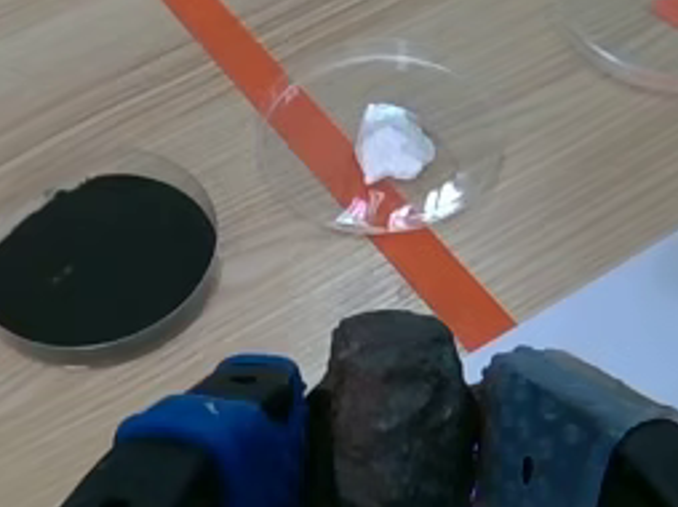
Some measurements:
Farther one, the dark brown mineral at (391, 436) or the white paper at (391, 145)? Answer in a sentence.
I'd go with the white paper.
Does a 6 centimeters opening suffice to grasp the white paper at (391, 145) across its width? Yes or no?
yes
